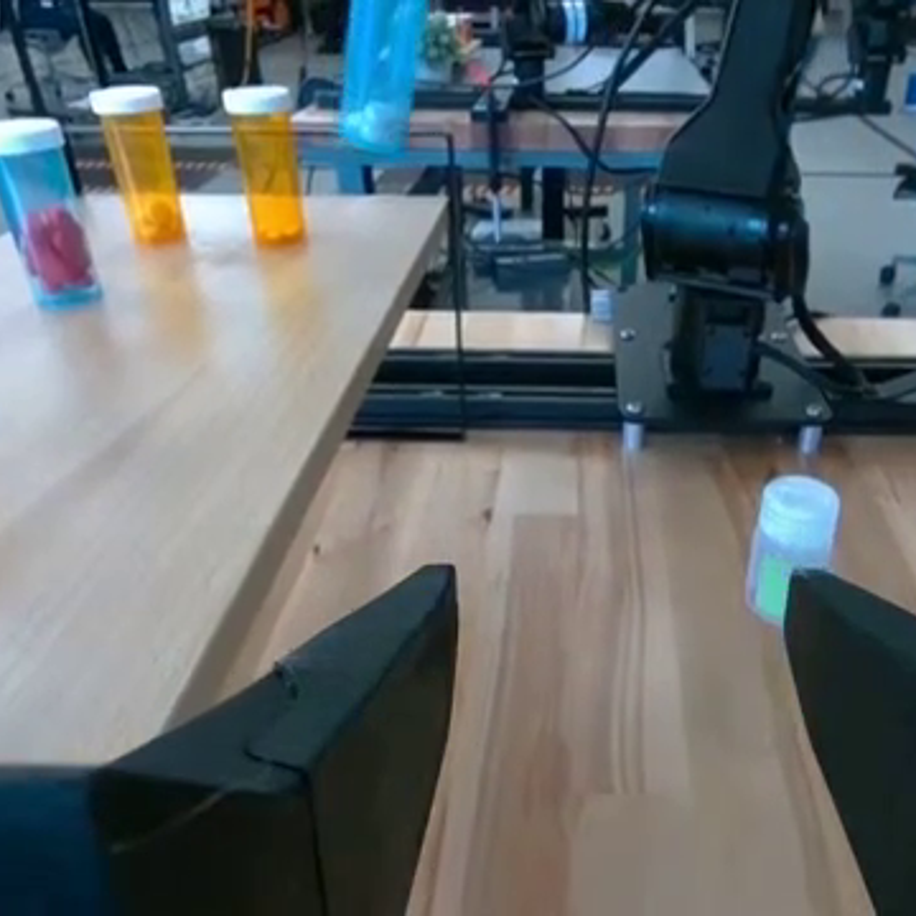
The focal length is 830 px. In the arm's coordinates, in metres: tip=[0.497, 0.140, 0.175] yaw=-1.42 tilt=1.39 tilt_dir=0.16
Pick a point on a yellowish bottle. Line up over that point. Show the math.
Yellowish bottle: pixel (125, 105)
Where the gripper would land: (631, 804)
Gap right in the image ≈ -0.185 m
Gap up in the image ≈ 0.267 m
Image right, in the arm's axes = (cos(yaw), sin(yaw)) = (cos(-1.42), sin(-1.42)) = (0.150, -0.989)
Image up, in the arm's axes = (-sin(yaw), cos(yaw)) = (0.989, 0.150)
Move = gap right × image right + gap up × image up = -0.185 × (0.150, -0.989) + 0.267 × (0.989, 0.150) = (0.236, 0.223) m
Goal = tip + move = (0.497, 0.140) + (0.236, 0.223) = (0.733, 0.363) m
Distance to move = √(0.236² + 0.223²) = 0.325 m
Lined up to begin with (within 0.02 m)? 0.325 ≥ 0.02, so no
